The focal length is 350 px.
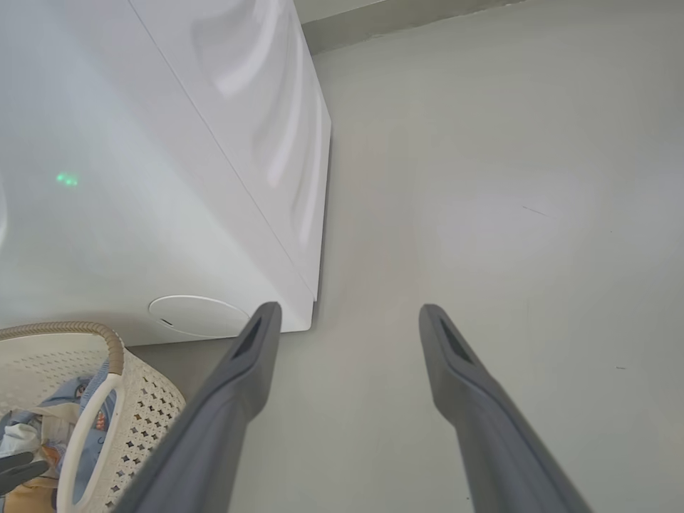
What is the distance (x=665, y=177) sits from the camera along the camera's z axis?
1.278 ft

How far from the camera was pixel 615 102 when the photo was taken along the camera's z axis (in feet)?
1.534

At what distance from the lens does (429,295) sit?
39.2cm

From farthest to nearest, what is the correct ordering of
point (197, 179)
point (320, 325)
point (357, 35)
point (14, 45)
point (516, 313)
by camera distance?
point (357, 35)
point (320, 325)
point (516, 313)
point (197, 179)
point (14, 45)

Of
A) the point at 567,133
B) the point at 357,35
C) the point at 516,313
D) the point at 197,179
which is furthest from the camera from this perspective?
the point at 357,35

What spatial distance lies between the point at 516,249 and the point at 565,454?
0.667 ft

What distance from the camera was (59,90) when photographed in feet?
0.520

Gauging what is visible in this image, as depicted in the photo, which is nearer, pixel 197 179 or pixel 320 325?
pixel 197 179

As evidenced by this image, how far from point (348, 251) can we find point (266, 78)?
223mm

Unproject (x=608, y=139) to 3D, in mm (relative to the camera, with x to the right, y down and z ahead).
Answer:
(338, -149, 440)

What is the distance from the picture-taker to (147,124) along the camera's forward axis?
17.7cm

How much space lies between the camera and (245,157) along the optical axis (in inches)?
10.84

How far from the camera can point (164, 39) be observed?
189 mm

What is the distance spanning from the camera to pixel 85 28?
14.3 centimetres

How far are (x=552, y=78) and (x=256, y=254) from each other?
0.534 meters

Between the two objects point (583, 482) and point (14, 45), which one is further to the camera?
point (583, 482)

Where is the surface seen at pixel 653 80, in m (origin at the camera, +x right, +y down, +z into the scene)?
(0.432, -0.245, 0.471)

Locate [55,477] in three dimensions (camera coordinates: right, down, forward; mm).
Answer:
(-293, 225, 338)

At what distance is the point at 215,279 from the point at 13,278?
7.58 inches

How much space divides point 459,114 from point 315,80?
0.227 metres

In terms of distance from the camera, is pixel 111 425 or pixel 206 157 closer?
pixel 206 157

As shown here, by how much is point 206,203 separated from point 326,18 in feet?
2.149

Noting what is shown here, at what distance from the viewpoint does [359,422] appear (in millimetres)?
340
